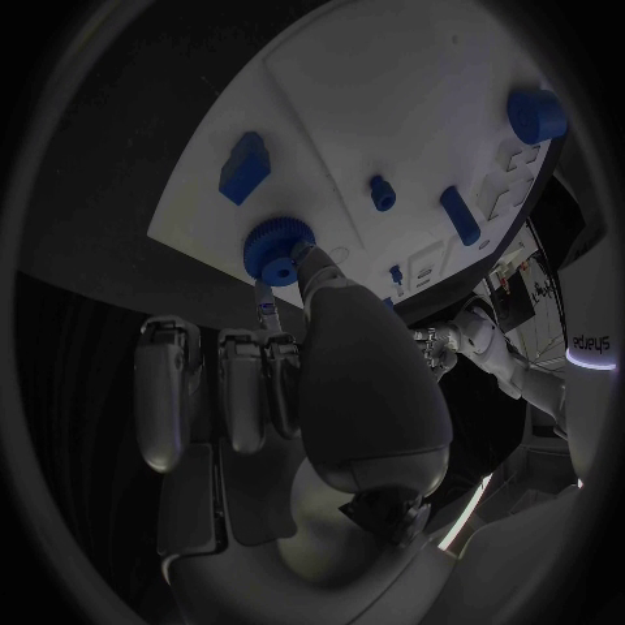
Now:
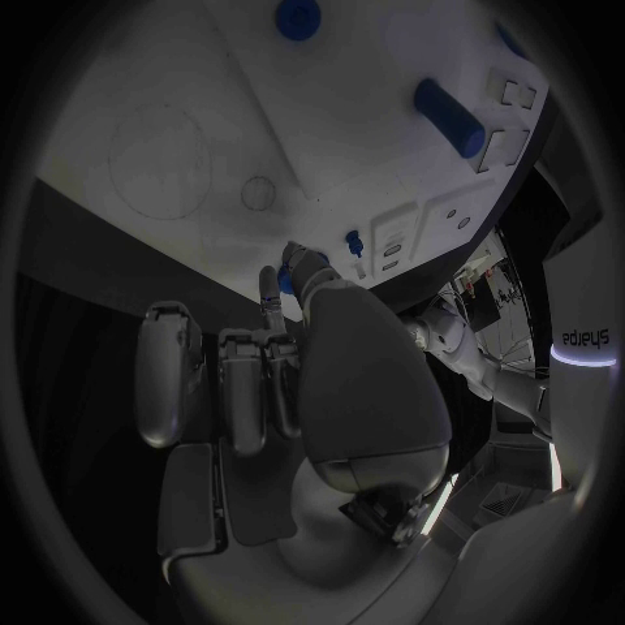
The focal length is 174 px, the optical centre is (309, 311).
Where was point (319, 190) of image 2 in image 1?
[376, 252]
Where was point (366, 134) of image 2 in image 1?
[408, 223]
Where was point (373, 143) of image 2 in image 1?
[412, 226]
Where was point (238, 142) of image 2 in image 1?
[329, 230]
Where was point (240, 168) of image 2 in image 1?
[328, 243]
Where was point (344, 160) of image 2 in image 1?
[394, 237]
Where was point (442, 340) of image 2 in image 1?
[471, 342]
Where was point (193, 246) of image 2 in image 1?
[285, 285]
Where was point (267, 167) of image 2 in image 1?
[344, 240]
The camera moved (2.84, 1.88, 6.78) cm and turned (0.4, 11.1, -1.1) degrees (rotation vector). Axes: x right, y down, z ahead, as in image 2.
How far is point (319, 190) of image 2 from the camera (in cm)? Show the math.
In image 1: (376, 252)
Lens distortion: too large to triangulate
Depth by eye ≈ 10.3 cm
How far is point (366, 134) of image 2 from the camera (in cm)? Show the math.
In image 1: (408, 223)
Lens distortion: too large to triangulate
Depth by eye ≈ 7.2 cm
